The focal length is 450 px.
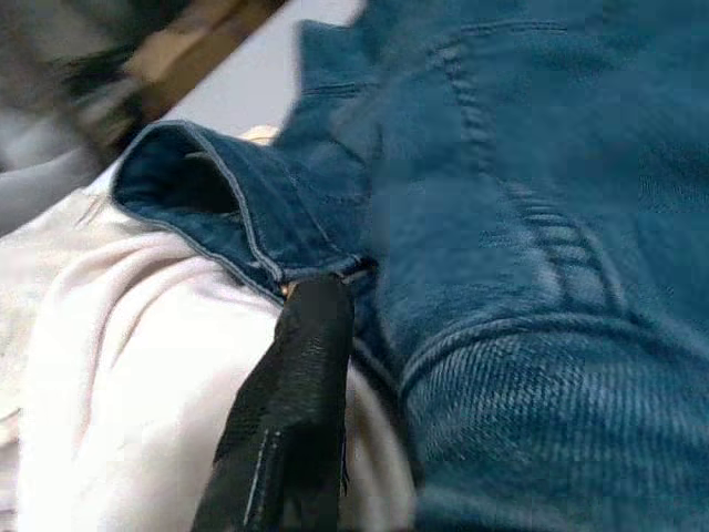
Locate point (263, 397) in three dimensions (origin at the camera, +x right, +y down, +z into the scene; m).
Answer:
(-0.014, 0.019, 0.065)

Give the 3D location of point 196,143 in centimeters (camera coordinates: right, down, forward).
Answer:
(-6.1, -4.5, 16.8)

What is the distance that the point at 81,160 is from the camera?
92.1 centimetres

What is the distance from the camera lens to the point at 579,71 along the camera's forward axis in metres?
0.16

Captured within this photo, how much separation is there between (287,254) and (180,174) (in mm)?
78

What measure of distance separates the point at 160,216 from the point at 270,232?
6.0cm

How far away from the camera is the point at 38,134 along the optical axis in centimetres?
95.4

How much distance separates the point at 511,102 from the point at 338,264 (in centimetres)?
8.4

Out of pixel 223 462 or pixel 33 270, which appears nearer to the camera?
pixel 223 462

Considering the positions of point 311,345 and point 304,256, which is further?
point 304,256

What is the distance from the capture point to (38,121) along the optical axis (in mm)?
977

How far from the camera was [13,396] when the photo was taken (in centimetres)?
15.1

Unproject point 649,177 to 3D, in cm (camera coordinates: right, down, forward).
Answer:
(7.9, -2.4, 12.3)

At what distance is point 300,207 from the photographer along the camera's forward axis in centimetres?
16.6

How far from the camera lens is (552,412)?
0.06 metres

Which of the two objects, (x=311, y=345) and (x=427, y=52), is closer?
(x=311, y=345)

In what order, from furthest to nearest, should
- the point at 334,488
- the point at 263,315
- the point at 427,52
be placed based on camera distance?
the point at 427,52 > the point at 263,315 > the point at 334,488

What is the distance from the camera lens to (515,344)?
7.0 centimetres

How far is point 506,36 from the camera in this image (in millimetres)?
179

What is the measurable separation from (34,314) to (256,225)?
93 millimetres

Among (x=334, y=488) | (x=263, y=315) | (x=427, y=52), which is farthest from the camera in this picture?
(x=427, y=52)

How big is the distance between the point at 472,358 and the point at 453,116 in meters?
0.11

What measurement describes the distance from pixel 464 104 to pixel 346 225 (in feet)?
0.20
